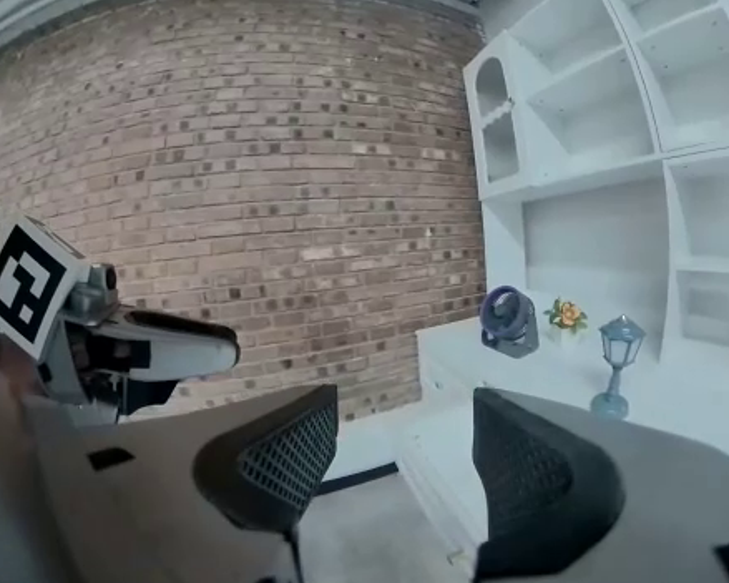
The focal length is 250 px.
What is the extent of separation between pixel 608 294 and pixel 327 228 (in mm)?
1130

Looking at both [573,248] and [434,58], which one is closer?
[573,248]

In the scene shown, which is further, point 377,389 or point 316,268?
point 377,389

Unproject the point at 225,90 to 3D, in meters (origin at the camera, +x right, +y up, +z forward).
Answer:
(-0.579, 0.762, 0.767)

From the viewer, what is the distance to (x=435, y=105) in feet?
3.18

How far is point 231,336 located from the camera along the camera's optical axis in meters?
0.18

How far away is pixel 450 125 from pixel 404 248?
655 mm

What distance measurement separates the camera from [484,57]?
2.312ft

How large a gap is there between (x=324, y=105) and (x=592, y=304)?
53.97 inches

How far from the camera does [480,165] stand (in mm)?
894

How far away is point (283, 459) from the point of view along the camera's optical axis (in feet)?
0.23

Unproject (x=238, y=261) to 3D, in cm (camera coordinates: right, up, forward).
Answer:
(-46.2, 10.2, 88.7)

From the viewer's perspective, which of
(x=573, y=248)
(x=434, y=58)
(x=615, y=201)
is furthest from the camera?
(x=434, y=58)

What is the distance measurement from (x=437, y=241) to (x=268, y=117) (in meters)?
0.87

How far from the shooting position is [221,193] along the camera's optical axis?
0.84m

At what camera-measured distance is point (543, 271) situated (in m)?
1.00

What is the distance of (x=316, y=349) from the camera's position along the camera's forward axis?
1.00 meters

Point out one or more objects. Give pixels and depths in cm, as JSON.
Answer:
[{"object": "drawer", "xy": [442, 490], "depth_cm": 38.7}]
